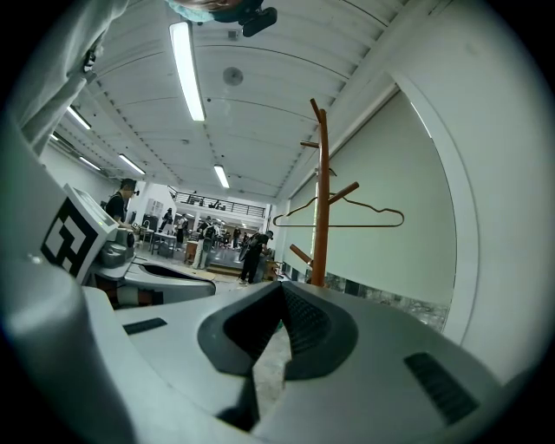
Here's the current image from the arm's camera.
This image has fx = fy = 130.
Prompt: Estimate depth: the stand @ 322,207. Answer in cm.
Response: 34.2

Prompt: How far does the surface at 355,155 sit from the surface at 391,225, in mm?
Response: 885

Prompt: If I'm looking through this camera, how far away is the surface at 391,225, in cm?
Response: 76.4

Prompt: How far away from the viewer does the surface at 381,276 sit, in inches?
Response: 29.8

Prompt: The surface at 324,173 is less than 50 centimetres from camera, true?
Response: Yes.

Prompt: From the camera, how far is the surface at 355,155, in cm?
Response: 124.9

